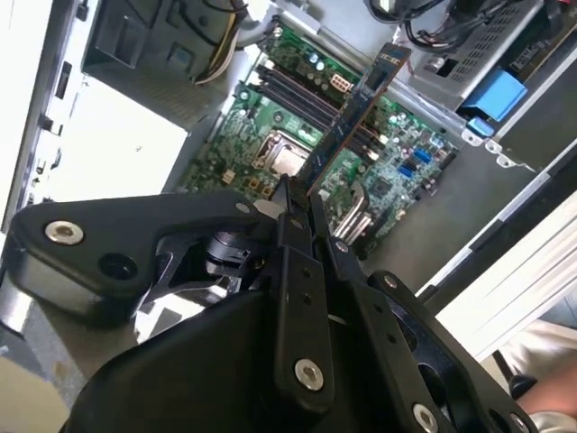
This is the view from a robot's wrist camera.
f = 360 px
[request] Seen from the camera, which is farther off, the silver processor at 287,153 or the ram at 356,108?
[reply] the silver processor
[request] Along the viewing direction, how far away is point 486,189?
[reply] 0.32 m
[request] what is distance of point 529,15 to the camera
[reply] 0.23 m
